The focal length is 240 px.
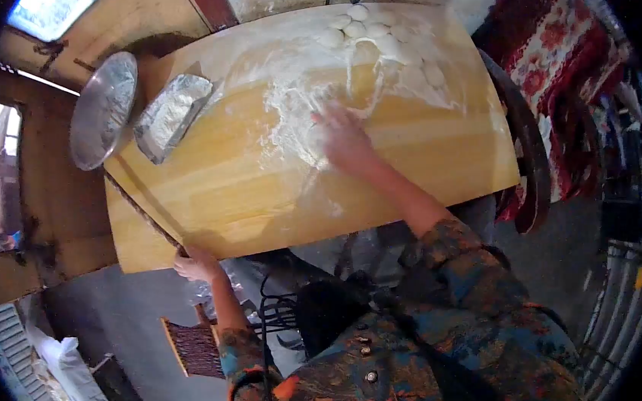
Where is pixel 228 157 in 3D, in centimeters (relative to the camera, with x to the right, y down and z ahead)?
(-19.9, -9.4, 47.3)

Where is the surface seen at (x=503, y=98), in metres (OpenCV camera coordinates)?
(0.544, -0.303, 0.484)

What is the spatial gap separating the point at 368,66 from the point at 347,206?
333mm

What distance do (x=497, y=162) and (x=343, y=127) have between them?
0.432 m

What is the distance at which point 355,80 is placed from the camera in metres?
0.480

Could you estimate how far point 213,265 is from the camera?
1.450 ft

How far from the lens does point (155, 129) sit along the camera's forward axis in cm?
44.6

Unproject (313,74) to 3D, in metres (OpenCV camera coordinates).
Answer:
(-0.015, -0.286, 0.477)

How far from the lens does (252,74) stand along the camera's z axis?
18.56 inches

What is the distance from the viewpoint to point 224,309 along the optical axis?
0.395m

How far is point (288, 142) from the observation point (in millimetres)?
479

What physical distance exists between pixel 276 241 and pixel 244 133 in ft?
0.791

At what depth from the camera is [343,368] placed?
21.2 cm

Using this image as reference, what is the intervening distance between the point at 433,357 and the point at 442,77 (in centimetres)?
59.7

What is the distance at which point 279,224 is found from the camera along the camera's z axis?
46.8 cm

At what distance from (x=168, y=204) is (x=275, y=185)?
0.278 meters

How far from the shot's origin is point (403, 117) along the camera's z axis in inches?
19.15
